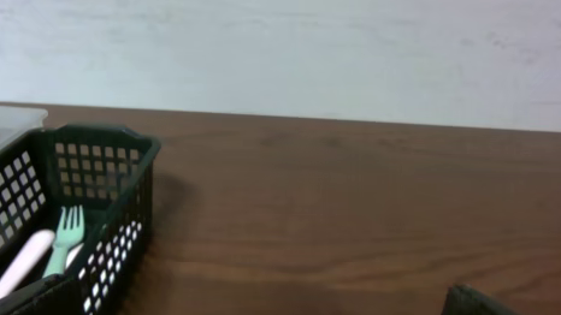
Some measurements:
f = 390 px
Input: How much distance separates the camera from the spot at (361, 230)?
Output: Approximately 39.1 cm
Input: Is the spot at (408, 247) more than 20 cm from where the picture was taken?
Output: Yep
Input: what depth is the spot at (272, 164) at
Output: Approximately 49.2 cm
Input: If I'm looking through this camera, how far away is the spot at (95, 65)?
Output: Approximately 58.4 cm
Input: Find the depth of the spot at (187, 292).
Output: Approximately 30.4 cm
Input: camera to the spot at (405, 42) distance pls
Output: Approximately 57.6 cm
